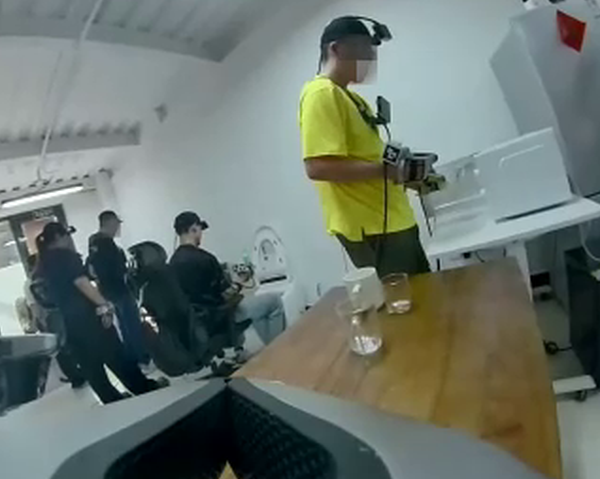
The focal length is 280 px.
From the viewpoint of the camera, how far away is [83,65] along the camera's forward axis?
171.0cm

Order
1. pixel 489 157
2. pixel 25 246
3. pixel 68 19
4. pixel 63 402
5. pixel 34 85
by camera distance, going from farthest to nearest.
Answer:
pixel 25 246 → pixel 63 402 → pixel 34 85 → pixel 68 19 → pixel 489 157

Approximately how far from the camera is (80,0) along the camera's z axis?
45.66 inches

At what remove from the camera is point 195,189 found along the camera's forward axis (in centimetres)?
296.0

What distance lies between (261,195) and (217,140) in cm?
74.3

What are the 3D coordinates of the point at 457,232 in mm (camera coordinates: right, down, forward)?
(609, -24, 1079)

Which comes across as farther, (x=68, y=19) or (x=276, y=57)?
(x=276, y=57)

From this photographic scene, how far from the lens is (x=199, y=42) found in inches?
87.49

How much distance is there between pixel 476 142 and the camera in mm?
1668

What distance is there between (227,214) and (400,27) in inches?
85.15

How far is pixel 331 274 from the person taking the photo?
2402 mm

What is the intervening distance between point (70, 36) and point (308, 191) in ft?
6.89

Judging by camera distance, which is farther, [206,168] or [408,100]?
[206,168]

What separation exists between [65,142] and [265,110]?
241.9 cm

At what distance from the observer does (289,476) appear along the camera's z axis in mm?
76

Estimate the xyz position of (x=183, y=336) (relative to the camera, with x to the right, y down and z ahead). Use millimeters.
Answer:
(-630, 553, 1451)

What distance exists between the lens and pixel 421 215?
199.7 cm
